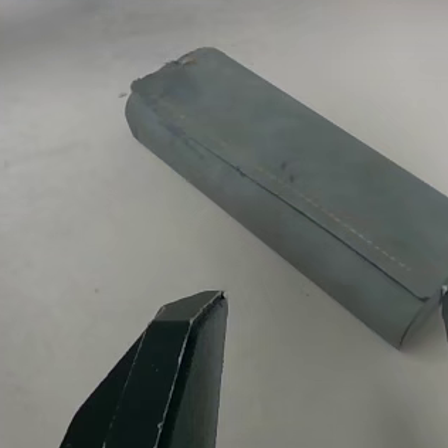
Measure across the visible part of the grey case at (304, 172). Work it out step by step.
True span ≈ 4.9 cm
Edges: (255, 234), (340, 128)
Span in pixels = √((340 - 255)² + (234 - 128)²) = 136 px
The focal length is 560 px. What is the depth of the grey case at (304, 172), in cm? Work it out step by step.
Depth = focal length · true span / span in pixels = 560 · 4.9 / 136 = 20.2 cm
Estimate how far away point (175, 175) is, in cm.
22.5
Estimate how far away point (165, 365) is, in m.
0.072
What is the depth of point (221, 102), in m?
0.210
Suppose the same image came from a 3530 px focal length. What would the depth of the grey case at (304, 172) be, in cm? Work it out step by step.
Depth = focal length · true span / span in pixels = 3530 · 4.9 / 136 = 127.2 cm
